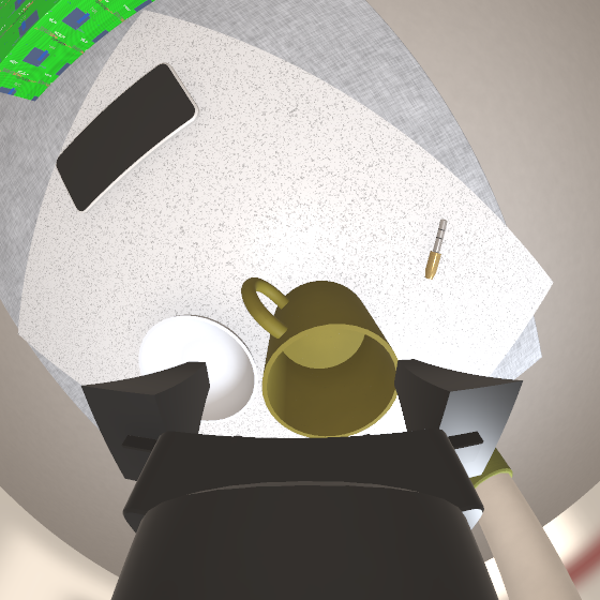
**From where the camera stands, is the point at (161, 133) or the mug at (324, 363) closer?**
The point at (161, 133)

**The phone at (125, 135) is less than 0.32 m from camera, true?**
Yes

**depth from camera for the plug at (435, 252)
A rough figure will do.**
0.24 m

